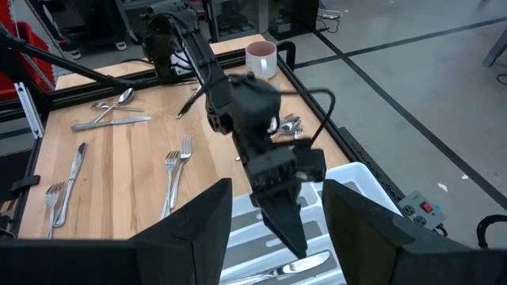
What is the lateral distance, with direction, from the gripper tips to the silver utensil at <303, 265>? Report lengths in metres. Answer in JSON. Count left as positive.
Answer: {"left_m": -0.077}
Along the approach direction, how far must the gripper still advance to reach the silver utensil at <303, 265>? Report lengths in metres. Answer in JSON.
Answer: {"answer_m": 0.254}
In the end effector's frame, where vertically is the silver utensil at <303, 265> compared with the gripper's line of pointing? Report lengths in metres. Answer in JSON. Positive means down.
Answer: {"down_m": 0.307}
